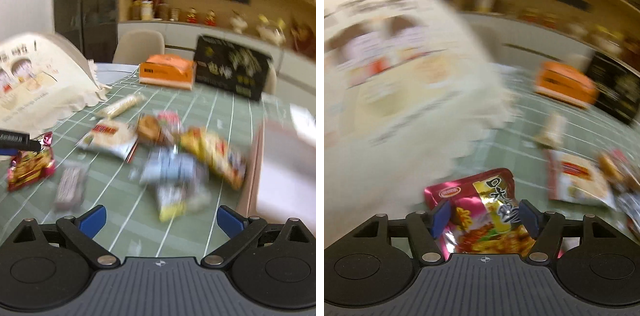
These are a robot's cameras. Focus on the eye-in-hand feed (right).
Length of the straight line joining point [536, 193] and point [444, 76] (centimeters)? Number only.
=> 17.5
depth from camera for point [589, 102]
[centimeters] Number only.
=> 39.7
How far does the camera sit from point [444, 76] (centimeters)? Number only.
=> 19.9
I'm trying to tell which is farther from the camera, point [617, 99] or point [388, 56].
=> point [617, 99]
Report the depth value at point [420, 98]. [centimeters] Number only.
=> 17.6
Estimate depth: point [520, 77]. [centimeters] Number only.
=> 48.4
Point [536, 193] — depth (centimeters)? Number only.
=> 20.2
